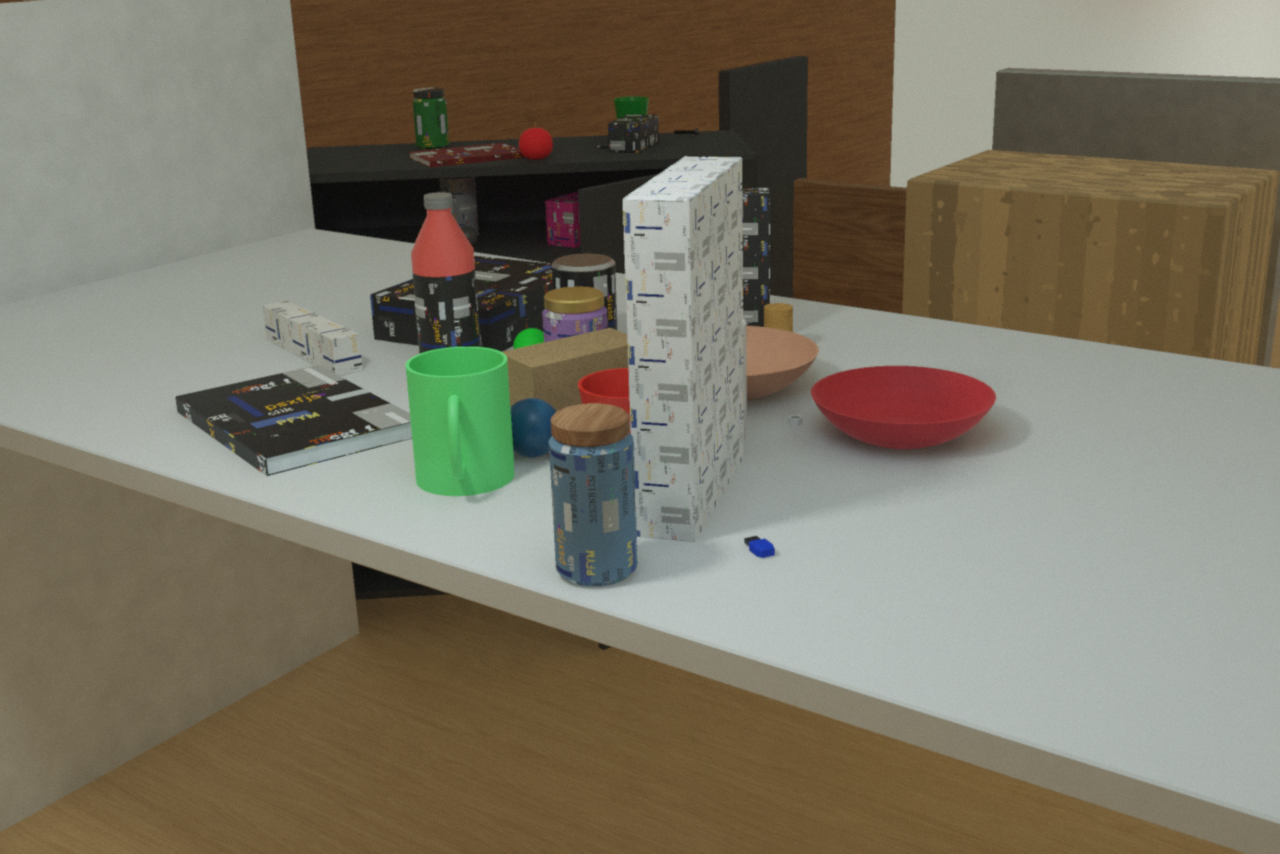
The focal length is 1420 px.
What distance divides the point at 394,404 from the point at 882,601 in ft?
2.161

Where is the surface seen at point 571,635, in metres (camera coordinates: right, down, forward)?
(-0.128, 0.388, 2.642)

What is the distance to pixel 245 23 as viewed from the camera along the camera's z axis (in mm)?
2221

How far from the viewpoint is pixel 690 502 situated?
3.788ft

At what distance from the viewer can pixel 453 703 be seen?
2.427 meters

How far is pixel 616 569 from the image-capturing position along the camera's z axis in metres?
1.088

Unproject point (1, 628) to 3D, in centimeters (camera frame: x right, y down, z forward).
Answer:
(-92.8, 29.3, 206.1)

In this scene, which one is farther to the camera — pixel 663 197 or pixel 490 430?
pixel 490 430

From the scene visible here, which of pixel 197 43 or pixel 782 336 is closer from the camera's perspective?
pixel 782 336

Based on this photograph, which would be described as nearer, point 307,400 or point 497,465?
point 497,465

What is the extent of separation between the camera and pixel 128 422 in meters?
1.490

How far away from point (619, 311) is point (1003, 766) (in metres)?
1.052

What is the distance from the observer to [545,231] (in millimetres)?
2788

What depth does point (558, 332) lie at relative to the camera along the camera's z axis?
153.1 cm

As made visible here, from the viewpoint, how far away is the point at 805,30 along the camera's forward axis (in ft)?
18.256

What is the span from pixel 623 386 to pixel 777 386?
187 millimetres

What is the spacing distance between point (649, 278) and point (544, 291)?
2.191 ft
